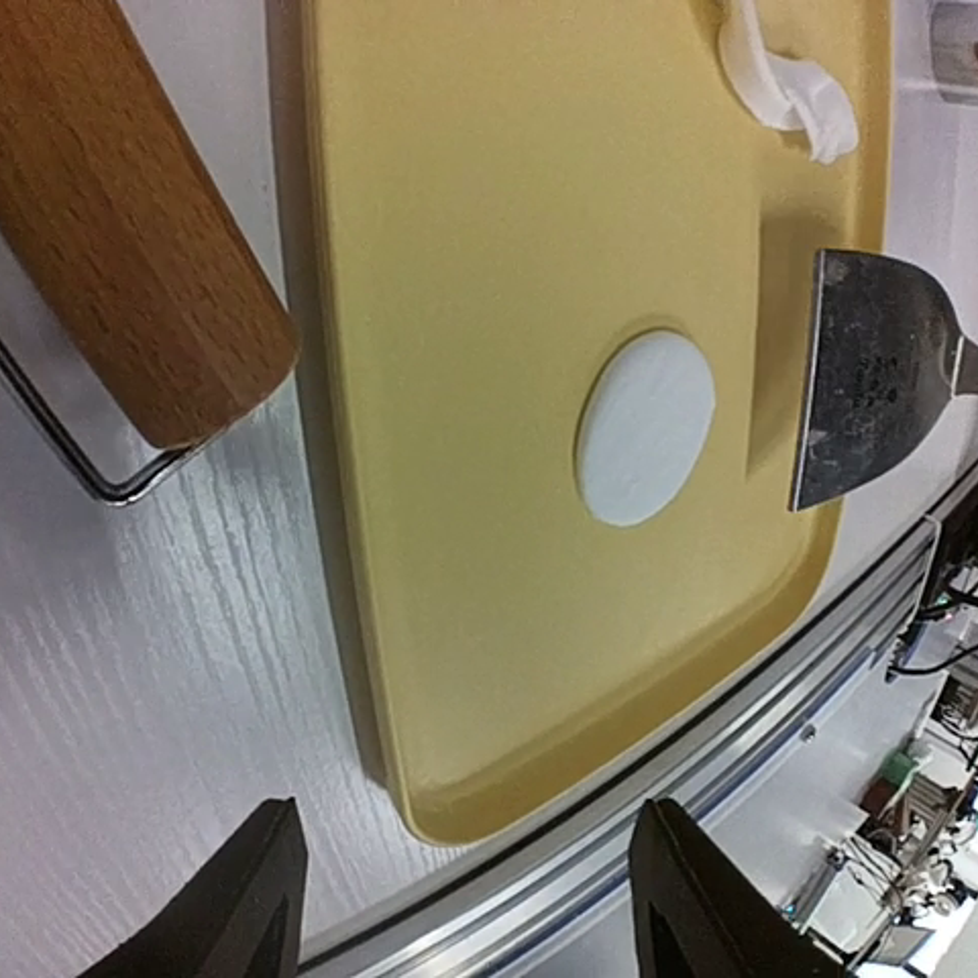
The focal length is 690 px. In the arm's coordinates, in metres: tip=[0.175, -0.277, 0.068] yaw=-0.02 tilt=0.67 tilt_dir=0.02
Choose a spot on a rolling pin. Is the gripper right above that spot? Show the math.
Rolling pin: pixel (70, 204)
Where the gripper would land: (284, 620)
Error right in the picture ≈ -0.030 m
Error up in the picture ≈ 0.088 m
Picture right, in the arm's axes = (cos(yaw), sin(yaw)) = (cos(-0.02), sin(-0.02)) = (1.000, -0.020)
Picture up, in the arm's axes = (-sin(yaw), cos(yaw)) = (0.020, 1.000)
Move = error right * picture right + error up * picture up = -0.030 * (1.000, -0.020) + 0.088 * (0.020, 1.000) = (-0.028, 0.089) m
Target = tip + move = (0.175, -0.277) + (-0.028, 0.089) = (0.147, -0.188) m
Length of the move = sqrt((-0.028)^2 + 0.089^2) = 0.093 m
Lined up (within 0.02 m)? 0.093 >= 0.02, so no
